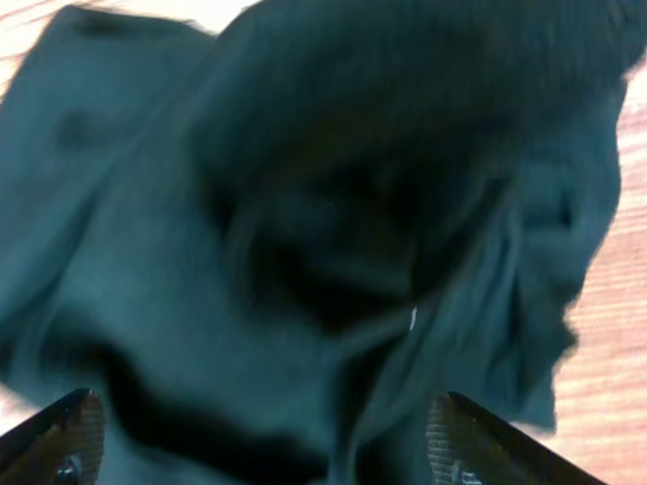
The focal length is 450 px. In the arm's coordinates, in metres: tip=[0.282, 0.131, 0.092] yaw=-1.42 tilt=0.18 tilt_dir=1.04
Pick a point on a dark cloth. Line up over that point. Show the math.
Dark cloth: at (292, 209)
Spot straight below the gripper: (298, 263)
Offset right in the picture ~ -0.003 m
Offset up in the picture ~ 0.022 m
Picture right, in the arm's axes = (cos(yaw), sin(yaw)) = (cos(-1.42), sin(-1.42)) = (0.150, -0.989)
Picture up, in the arm's axes = (-sin(yaw), cos(yaw)) = (0.989, 0.150)
Move = offset right * picture right + offset up * picture up = -0.003 * (0.150, -0.989) + 0.022 * (0.989, 0.150) = (0.021, 0.006) m
Goal = tip + move = (0.282, 0.131) + (0.021, 0.006) = (0.303, 0.137) m
Length of the move = sqrt(0.021**2 + 0.006**2) = 0.022 m
Lined up to begin with (within 0.02 m)? 0.022 >= 0.02, so no
